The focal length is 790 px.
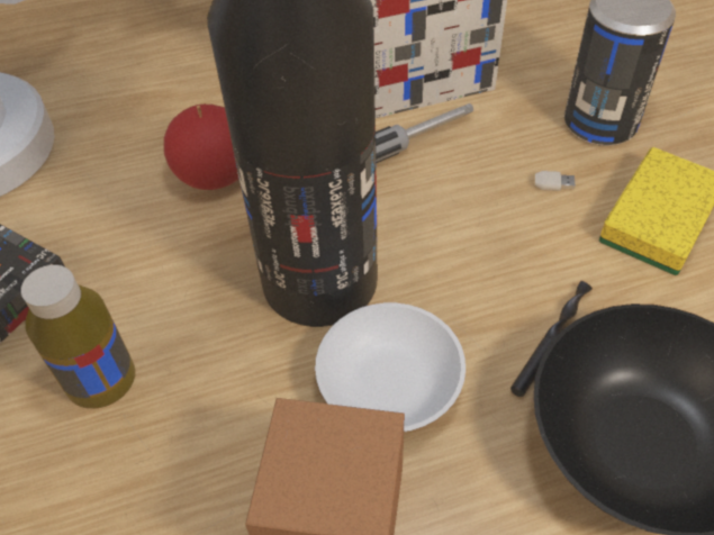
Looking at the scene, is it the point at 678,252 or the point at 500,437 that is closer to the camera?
the point at 500,437

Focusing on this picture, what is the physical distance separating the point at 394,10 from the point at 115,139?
27.0 cm

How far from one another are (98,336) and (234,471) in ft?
0.40

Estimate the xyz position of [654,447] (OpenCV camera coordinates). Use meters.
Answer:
(0.194, 0.117, 0.507)

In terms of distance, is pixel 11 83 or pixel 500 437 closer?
pixel 500 437

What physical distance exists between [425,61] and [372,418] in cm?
35.9

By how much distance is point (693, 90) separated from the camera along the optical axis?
2.391 feet

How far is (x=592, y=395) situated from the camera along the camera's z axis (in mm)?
530

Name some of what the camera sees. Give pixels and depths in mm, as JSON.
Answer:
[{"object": "USB stick", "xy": [553, 181], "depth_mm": 650}, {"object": "bowl", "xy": [666, 420], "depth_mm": 519}, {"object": "can", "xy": [617, 62], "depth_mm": 614}]

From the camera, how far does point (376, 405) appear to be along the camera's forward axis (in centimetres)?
53.3

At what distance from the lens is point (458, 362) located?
1.742 feet

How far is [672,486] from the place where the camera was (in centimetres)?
49.1

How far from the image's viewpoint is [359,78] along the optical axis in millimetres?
423

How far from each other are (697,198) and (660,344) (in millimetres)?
146

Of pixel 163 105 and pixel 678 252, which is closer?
pixel 678 252

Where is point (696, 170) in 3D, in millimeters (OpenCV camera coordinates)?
(274, -79, 631)

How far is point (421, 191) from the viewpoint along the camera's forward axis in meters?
0.66

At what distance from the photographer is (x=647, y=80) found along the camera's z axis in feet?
2.07
